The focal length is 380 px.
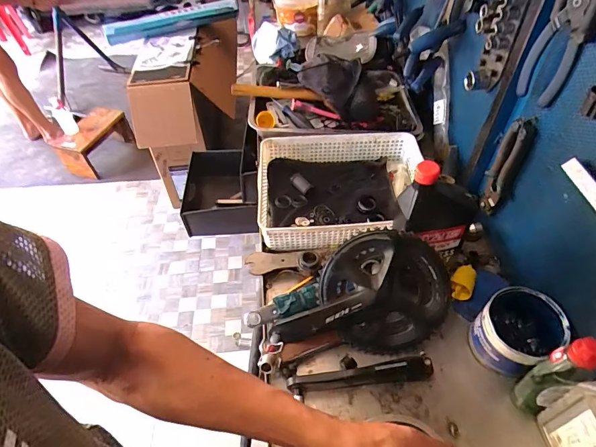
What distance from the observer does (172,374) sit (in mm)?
373

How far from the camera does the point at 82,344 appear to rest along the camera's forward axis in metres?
0.331

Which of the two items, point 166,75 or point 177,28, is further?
point 177,28

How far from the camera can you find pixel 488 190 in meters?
0.669

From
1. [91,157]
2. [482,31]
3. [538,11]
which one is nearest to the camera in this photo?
[538,11]

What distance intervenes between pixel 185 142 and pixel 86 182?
938mm

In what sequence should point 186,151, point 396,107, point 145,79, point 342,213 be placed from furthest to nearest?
1. point 186,151
2. point 145,79
3. point 396,107
4. point 342,213

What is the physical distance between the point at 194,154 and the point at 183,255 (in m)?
0.604

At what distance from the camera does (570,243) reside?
1.704ft

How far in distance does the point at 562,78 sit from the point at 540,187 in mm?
150

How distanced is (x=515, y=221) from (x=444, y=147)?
0.834 feet

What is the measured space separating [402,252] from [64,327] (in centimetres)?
42.7

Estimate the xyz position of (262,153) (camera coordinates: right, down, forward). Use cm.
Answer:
(-7.7, -15.1, 81.0)

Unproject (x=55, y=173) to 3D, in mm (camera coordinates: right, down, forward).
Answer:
(-1436, -296, 2226)

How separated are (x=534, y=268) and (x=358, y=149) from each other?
1.334 ft

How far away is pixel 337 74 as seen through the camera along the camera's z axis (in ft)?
2.812

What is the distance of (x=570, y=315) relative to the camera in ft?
1.756

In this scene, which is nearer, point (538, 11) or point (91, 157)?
point (538, 11)

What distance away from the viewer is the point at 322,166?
2.738 ft

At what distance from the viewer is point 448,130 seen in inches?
31.18

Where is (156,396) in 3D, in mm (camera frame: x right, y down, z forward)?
(-140, 171, 372)

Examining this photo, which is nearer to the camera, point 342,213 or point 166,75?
point 342,213

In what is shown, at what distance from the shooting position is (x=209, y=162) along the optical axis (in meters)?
1.371
